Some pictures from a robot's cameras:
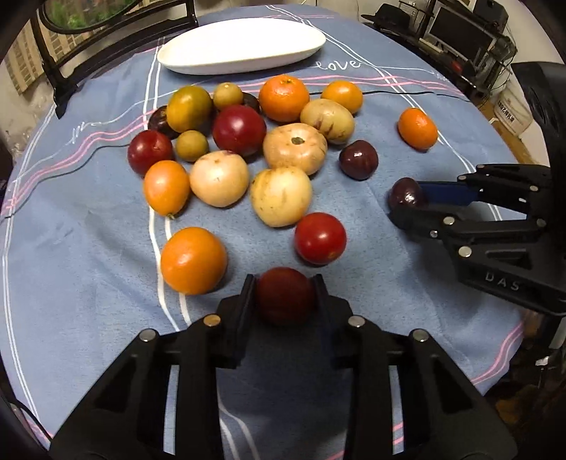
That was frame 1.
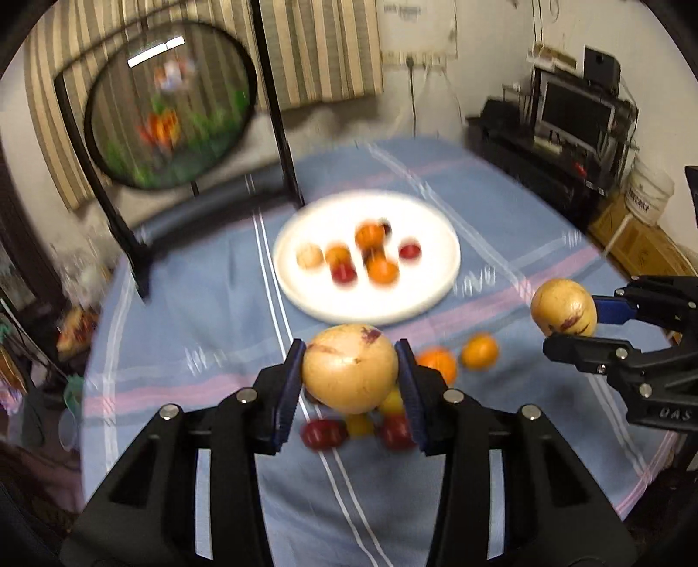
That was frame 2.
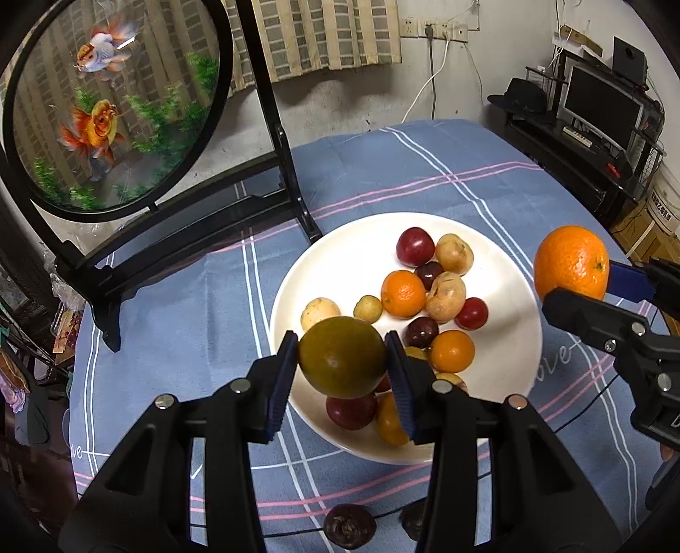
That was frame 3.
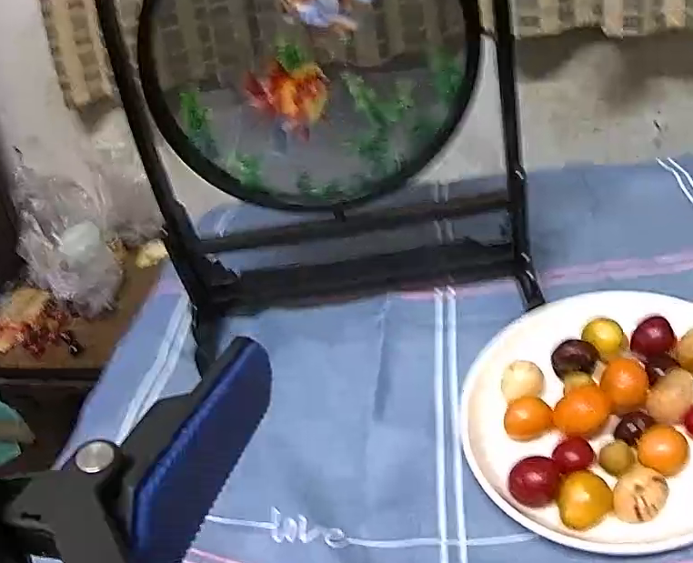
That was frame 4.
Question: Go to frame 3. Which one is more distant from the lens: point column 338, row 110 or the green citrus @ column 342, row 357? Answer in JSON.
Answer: {"value": "point column 338, row 110"}

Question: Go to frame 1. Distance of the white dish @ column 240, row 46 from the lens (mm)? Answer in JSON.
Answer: {"value_mm": 259}

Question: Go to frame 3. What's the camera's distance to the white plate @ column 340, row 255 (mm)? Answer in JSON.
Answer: {"value_mm": 285}

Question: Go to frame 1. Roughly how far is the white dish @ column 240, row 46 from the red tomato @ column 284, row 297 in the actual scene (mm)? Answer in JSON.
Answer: {"value_mm": 365}

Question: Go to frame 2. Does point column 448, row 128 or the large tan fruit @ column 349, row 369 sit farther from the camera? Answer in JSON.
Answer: {"value": "point column 448, row 128"}

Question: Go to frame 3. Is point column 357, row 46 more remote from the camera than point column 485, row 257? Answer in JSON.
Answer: {"value": true}

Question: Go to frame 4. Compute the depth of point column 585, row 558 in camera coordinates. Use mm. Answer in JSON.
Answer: {"value_mm": 330}

